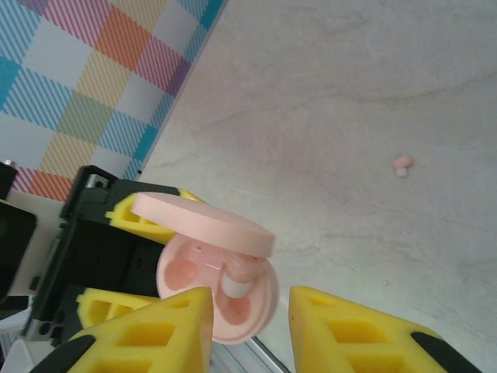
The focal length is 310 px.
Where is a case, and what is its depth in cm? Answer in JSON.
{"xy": [203, 221], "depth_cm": 9.5}
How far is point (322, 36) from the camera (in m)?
0.470
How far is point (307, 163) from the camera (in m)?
0.436
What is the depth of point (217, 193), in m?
0.524
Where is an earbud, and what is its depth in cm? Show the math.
Location: (238, 282)
Edge pixels: (224, 269), (255, 280)
Apparent size = sqrt((255 - 224)^2 + (280 - 269)^2) = 33 px
Actual size ≈ 1.3 cm
Depth = focal length * actual size / apparent size = 310 * 1.3 / 33 = 12.2 cm
